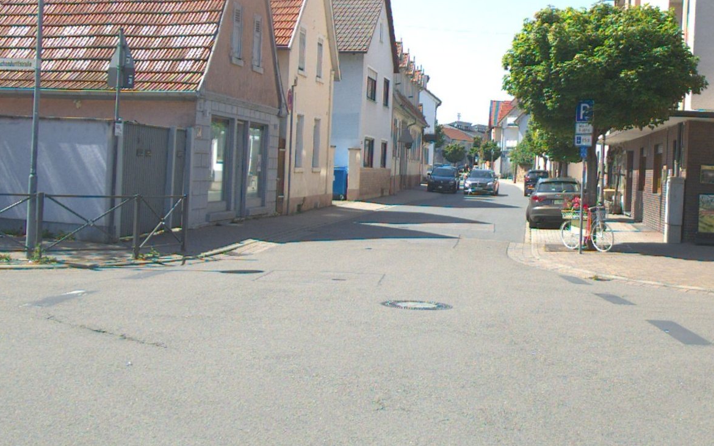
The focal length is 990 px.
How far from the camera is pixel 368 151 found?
43.3m

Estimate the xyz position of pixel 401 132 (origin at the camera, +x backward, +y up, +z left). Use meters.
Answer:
(-59.00, 5.20, -2.69)

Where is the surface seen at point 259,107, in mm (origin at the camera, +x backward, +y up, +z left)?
(-25379, 2816, 2492)

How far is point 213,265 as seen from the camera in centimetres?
1562

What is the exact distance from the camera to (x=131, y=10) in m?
23.1

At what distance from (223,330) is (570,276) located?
8.60m

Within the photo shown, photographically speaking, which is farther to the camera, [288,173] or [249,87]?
[288,173]

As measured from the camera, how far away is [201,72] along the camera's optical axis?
2114cm

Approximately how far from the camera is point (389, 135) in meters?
48.4

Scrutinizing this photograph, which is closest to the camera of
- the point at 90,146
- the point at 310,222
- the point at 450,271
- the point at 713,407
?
the point at 713,407

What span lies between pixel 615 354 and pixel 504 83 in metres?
14.4

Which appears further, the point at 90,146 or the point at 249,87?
the point at 249,87

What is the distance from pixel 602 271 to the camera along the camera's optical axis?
17.1m

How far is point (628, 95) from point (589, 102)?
33.6 inches

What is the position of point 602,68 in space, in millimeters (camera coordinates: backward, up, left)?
(-19367, 2947, -4909)

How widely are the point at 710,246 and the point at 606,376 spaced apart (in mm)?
15249

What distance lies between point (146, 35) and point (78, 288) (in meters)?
11.7

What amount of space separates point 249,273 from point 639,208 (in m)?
20.9

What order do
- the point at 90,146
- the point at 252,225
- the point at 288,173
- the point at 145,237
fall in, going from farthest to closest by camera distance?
1. the point at 288,173
2. the point at 252,225
3. the point at 145,237
4. the point at 90,146

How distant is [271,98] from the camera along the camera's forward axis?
87.3 ft

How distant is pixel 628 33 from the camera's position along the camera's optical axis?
19.1m

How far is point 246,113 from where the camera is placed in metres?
24.5

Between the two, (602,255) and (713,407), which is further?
(602,255)
